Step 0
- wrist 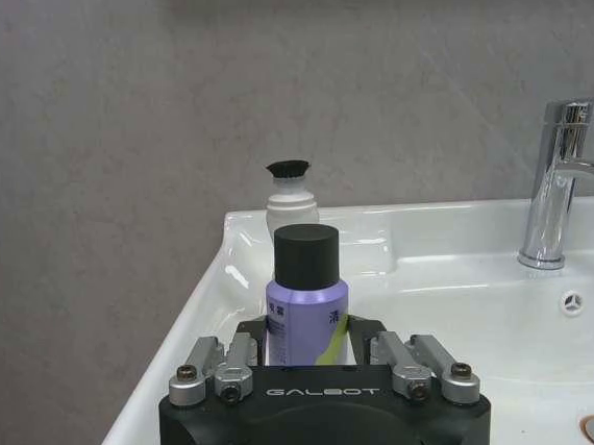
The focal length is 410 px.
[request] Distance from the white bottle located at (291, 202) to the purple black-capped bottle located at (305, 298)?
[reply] It's about 12.8 centimeters.
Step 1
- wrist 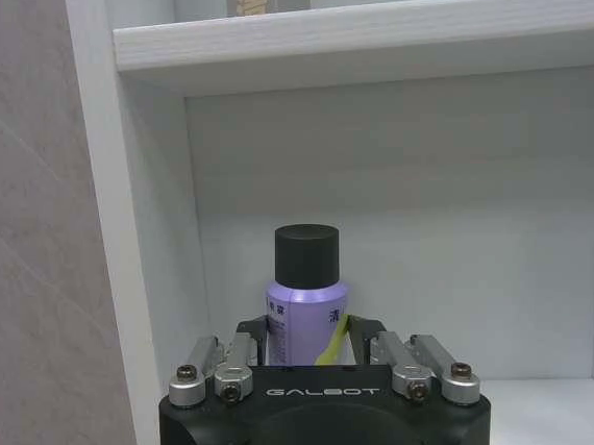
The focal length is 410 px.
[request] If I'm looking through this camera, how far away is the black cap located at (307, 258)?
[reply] Looks like 21.0 centimeters.
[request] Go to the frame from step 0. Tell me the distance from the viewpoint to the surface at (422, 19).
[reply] Approximately 50.7 centimeters.
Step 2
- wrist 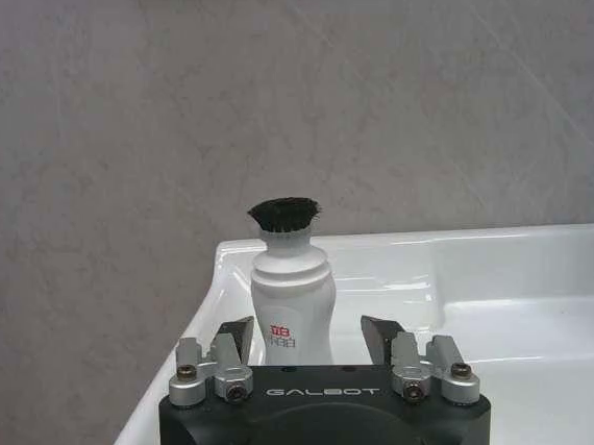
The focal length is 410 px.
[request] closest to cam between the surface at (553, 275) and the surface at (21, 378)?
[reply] The surface at (553, 275) is nearer.
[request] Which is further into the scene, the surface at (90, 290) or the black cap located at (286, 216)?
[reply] The surface at (90, 290) is the farther one.
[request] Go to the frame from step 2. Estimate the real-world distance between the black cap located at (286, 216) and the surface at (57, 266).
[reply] Approximately 37.1 centimeters.
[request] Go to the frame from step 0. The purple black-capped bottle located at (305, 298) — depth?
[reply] The depth is 19.9 centimeters.
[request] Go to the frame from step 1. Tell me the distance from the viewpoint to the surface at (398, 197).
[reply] It's 27.0 centimeters away.
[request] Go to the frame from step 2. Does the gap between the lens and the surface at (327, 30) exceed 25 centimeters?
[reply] Yes.
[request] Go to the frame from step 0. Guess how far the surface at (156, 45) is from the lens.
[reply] The camera is 50.6 centimeters from the surface at (156, 45).
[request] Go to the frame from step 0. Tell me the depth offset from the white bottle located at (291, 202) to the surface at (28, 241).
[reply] That's about 24.2 centimeters.
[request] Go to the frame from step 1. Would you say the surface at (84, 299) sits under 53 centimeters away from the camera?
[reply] Yes.
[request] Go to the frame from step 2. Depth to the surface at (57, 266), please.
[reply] The camera is 44.4 centimeters from the surface at (57, 266).
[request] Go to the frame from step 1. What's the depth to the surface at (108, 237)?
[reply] About 18.4 centimeters.
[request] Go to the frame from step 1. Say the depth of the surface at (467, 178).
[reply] 26.5 centimeters, roughly.
